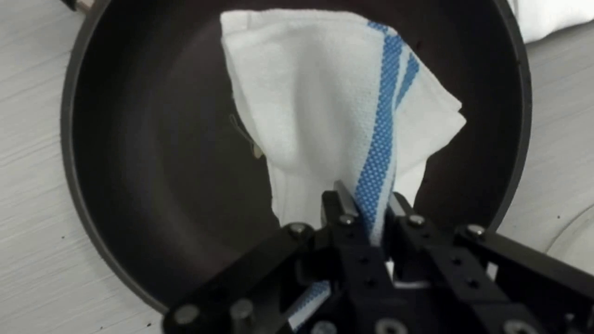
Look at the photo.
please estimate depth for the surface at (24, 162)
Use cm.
In this image, the depth of the surface at (24, 162) is roughly 26 cm.

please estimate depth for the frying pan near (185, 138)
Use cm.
In this image, the depth of the frying pan near (185, 138) is roughly 27 cm.

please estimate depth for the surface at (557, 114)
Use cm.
In this image, the depth of the surface at (557, 114) is roughly 30 cm.

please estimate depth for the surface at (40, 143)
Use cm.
In this image, the depth of the surface at (40, 143) is roughly 26 cm.

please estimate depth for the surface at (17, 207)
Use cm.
In this image, the depth of the surface at (17, 207) is roughly 27 cm.

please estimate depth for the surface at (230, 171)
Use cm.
In this image, the depth of the surface at (230, 171) is roughly 28 cm.

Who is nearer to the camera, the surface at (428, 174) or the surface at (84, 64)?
In this photo, of the surface at (428, 174) and the surface at (84, 64), the one closer to the camera is the surface at (84, 64).

